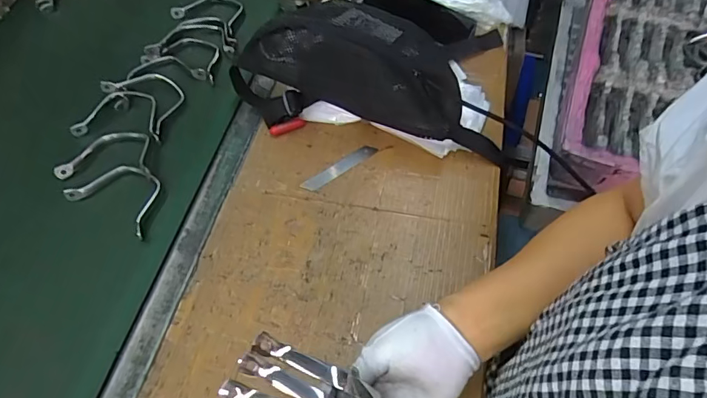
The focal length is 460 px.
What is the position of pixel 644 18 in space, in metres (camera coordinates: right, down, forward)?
(0.496, -0.308, 0.782)

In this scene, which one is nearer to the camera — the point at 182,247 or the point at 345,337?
the point at 345,337

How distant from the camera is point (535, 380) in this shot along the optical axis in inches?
10.61

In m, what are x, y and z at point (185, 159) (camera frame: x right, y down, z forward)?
(-0.221, -0.052, 0.603)

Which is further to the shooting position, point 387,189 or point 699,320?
point 387,189

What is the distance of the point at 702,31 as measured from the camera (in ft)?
2.502

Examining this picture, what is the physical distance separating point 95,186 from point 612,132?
74.1 cm

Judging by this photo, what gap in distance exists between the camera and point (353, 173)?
557 millimetres

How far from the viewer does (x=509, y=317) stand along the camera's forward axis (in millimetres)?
378

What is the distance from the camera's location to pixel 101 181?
1.858 ft

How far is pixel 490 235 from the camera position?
0.504m

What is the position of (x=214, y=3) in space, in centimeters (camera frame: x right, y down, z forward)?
(-23.0, -32.3, 75.8)

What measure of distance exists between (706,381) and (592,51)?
2.204ft

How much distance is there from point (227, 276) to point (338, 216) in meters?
0.139

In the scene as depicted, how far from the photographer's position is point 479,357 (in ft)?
1.212

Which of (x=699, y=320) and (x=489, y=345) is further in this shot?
(x=489, y=345)

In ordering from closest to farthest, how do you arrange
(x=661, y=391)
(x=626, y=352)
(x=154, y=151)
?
(x=661, y=391), (x=626, y=352), (x=154, y=151)

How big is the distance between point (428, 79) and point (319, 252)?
0.231m

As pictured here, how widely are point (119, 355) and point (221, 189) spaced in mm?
210

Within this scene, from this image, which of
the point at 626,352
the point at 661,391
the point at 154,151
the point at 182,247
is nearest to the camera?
the point at 661,391

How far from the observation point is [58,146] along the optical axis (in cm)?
61.2

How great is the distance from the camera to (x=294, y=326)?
462mm

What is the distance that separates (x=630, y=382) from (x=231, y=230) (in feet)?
1.379
